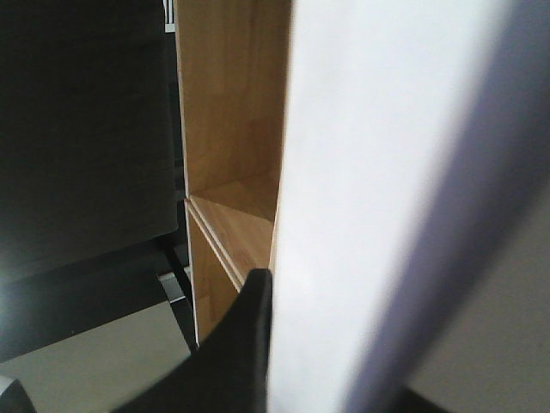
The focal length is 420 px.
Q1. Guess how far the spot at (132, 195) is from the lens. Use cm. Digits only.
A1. 152.3

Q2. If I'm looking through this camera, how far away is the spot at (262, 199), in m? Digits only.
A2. 0.810

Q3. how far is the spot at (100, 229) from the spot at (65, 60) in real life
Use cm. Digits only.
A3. 59.8

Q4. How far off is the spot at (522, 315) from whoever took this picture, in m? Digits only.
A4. 0.155

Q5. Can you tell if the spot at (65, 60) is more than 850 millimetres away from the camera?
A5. yes

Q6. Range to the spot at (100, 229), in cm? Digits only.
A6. 152.4

